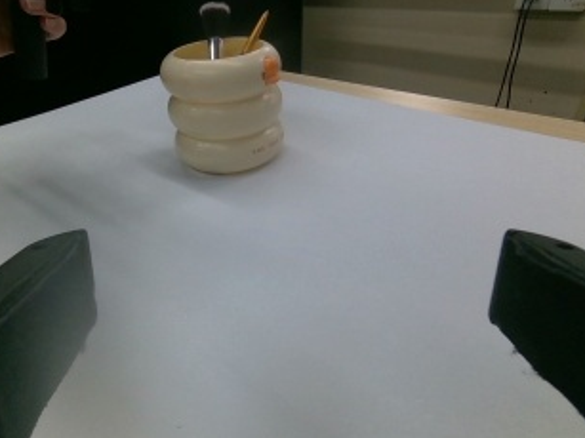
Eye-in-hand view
1. How far apart, point to point, are the pot at x=225, y=111 and point x=288, y=33, in centimeters? Reply in plain English.
A string stretched from the pot at x=225, y=111 to point x=288, y=33 would measure 129.4 cm.
2. How far apart, point to point, are point x=216, y=225 and point x=523, y=71, in centimeters? Reply in plain English.
A string stretched from point x=216, y=225 to point x=523, y=71 would measure 139.6 cm.
3. How far apart, point to point, are point x=309, y=418 and point x=145, y=185, in centimeters? Reply in plain English.
A string stretched from point x=309, y=418 to point x=145, y=185 would measure 25.0 cm.
4. How far apart, point to point, are point x=214, y=408 and point x=511, y=99, in centimeters? Reply in plain English.
A string stretched from point x=214, y=408 to point x=511, y=99 would measure 152.2 cm.
